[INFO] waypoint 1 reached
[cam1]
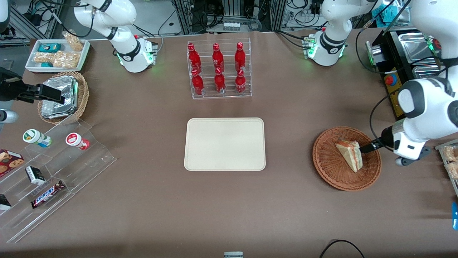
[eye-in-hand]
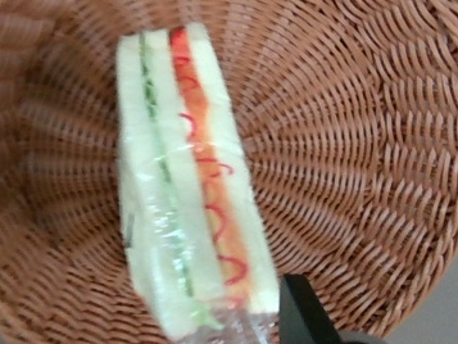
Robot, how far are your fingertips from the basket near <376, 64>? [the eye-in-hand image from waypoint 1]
approximately 20 cm
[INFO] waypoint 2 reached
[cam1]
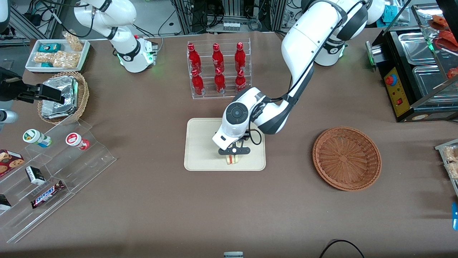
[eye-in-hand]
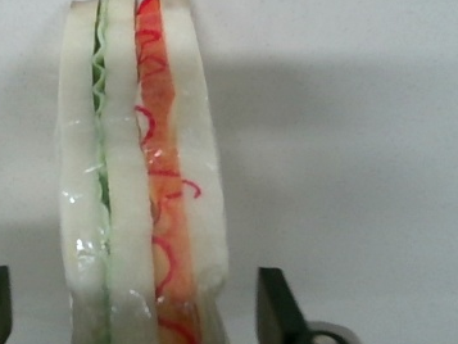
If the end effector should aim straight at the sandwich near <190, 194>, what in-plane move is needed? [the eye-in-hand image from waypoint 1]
2 cm to the right, 1 cm up
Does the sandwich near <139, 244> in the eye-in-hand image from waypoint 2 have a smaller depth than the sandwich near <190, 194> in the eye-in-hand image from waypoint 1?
yes
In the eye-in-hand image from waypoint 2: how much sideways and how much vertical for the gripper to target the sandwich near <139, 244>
0 cm to the right, 2 cm up
